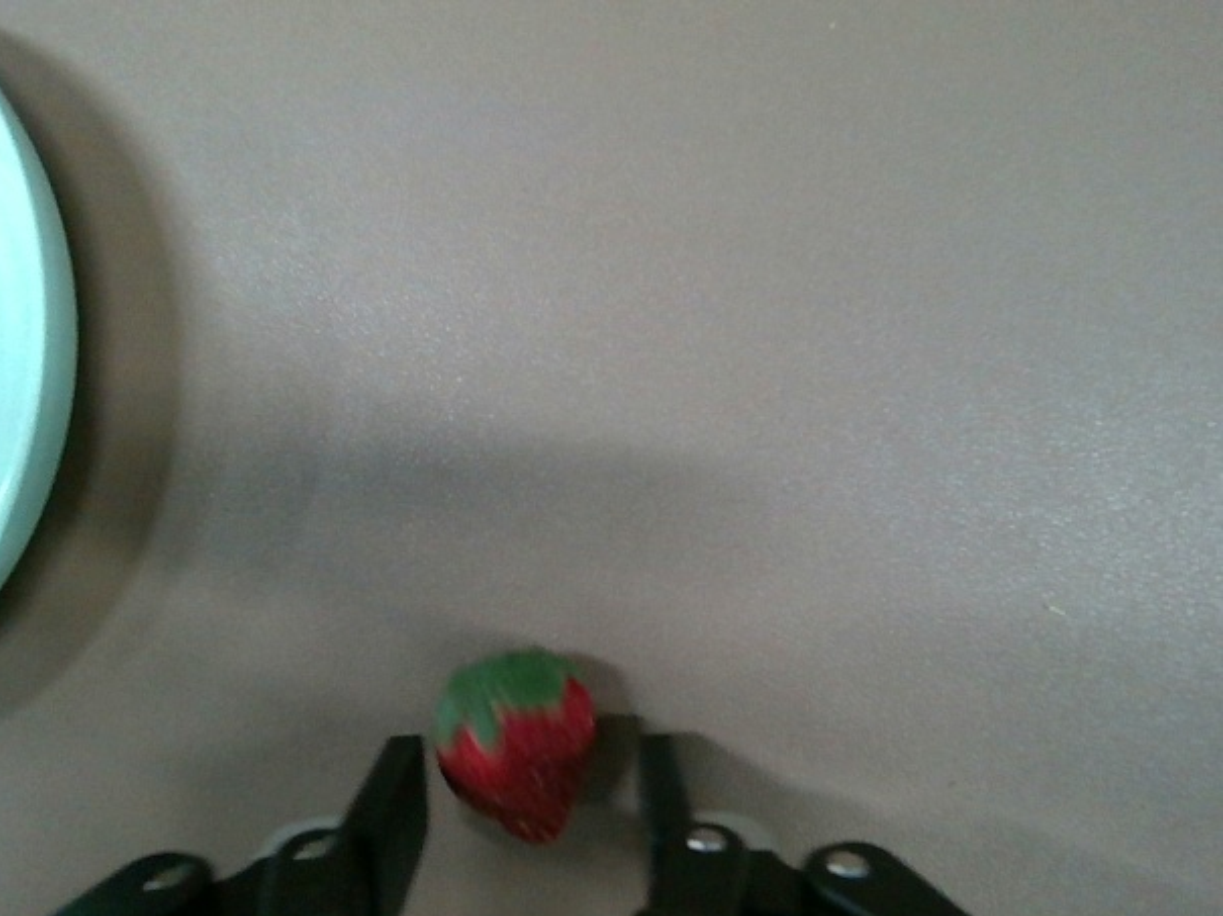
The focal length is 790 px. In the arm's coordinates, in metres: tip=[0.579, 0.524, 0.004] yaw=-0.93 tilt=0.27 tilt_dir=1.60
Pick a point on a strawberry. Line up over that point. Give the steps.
Strawberry: at (516, 745)
Where the gripper would land: (529, 773)
Gap right in the picture ≈ 0.004 m
Gap up in the picture ≈ 0.012 m
Picture right, in the arm's axes = (cos(yaw), sin(yaw)) = (cos(-0.93), sin(-0.93)) = (0.598, -0.802)
Picture up, in the arm's axes = (-sin(yaw), cos(yaw)) = (0.802, 0.598)
Move = gap right * picture right + gap up * picture up = 0.004 * (0.598, -0.802) + 0.012 * (0.802, 0.598) = (0.012, 0.004) m
Target = tip + move = (0.579, 0.524) + (0.012, 0.004) = (0.591, 0.528) m
Length of the move = sqrt(0.012^2 + 0.004^2) = 0.013 m
Lined up before moving (within 0.02 m)? 0.013 < 0.02, so yes
